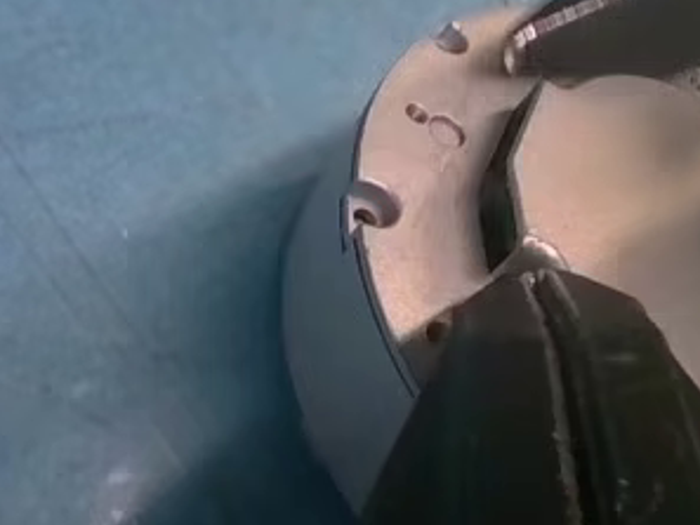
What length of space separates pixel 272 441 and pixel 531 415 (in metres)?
0.06

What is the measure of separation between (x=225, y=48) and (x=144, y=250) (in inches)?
1.61

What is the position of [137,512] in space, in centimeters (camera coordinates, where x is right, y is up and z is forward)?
(-2.5, -3.0, 11.4)

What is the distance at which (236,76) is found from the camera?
15.0 centimetres

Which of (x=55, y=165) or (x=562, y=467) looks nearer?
(x=562, y=467)

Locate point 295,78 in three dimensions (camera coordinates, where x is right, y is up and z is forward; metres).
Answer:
(-0.009, 0.031, 0.156)

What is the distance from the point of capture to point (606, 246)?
114 millimetres

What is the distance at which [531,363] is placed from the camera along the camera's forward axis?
0.08m

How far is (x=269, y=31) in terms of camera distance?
157mm

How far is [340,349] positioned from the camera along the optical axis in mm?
109

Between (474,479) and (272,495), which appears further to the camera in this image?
(272,495)

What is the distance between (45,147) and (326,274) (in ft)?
0.15

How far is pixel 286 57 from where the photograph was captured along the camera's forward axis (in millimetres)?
157

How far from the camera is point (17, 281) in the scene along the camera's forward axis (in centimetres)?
11.9

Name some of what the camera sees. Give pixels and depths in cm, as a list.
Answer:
- motor housing [380,278]: 10.1 cm

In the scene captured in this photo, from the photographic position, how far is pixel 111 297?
124 millimetres

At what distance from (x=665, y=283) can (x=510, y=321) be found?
0.04 metres
